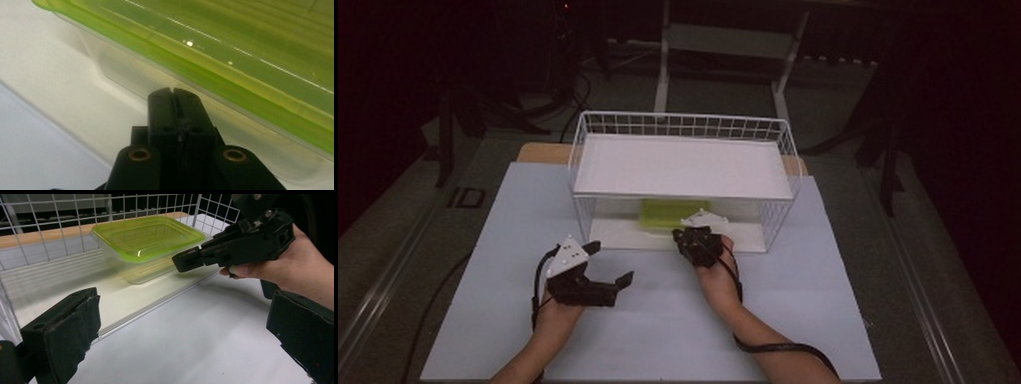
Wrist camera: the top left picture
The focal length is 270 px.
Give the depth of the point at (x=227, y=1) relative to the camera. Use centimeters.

Roughly 19.6 centimeters.

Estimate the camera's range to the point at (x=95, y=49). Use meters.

It's about 0.123 meters away.

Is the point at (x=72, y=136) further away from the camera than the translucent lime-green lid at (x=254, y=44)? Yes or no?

No

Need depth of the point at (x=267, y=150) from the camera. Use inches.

I'd say 4.2 inches.

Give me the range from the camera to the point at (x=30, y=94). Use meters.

I'd say 0.139 meters.

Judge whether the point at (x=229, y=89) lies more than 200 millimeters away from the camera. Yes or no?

No

